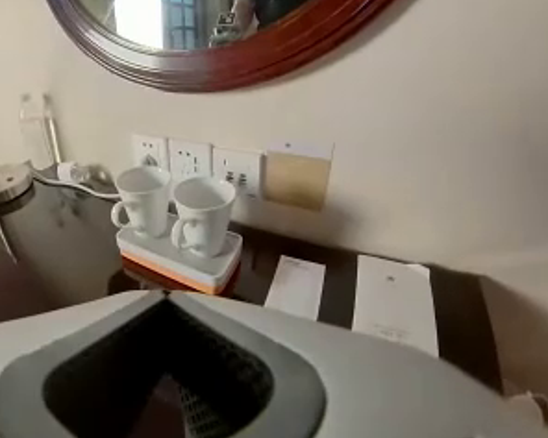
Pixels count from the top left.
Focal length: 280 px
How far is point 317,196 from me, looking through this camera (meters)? ~0.479 m
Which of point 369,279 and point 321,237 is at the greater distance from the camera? point 321,237
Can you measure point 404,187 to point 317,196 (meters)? ~0.134 m
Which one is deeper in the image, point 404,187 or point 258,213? point 258,213
